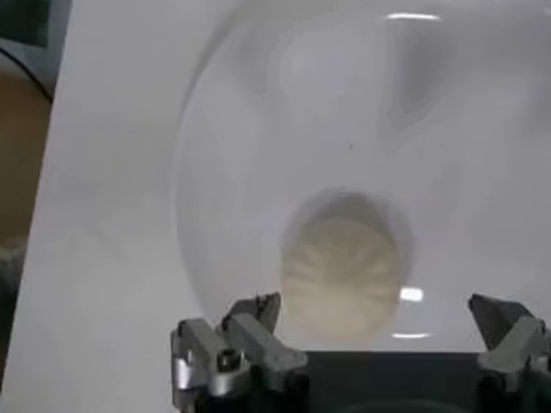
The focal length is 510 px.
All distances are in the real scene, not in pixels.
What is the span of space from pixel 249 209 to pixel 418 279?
0.416 feet

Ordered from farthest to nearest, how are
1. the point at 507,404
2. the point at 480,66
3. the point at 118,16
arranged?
the point at 118,16
the point at 480,66
the point at 507,404

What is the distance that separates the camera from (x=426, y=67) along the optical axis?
32.7cm

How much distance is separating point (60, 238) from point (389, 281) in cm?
22.6

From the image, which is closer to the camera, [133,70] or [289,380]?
[289,380]

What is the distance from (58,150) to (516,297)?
0.332 metres

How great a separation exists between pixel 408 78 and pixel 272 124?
0.316 feet

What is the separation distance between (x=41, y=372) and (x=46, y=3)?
723 mm

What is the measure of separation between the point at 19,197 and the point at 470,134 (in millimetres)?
1097

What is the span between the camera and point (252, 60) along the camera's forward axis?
1.074 ft

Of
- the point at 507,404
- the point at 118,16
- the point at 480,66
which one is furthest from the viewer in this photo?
the point at 118,16

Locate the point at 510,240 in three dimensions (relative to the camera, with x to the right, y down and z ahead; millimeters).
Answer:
(164, 24, 334)

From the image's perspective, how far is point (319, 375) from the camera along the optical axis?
15.8cm

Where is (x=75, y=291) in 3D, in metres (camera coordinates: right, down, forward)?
(-0.135, 0.058, 0.373)

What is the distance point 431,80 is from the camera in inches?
12.92

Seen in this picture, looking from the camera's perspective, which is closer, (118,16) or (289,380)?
(289,380)

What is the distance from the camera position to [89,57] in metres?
0.360

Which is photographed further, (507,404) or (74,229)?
(74,229)

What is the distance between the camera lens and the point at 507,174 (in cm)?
32.9

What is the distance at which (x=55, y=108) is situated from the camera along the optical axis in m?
0.365

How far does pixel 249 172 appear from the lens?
34.4 cm

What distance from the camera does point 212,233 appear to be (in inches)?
13.55

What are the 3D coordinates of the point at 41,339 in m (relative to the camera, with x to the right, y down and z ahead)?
(-0.158, 0.091, 0.378)
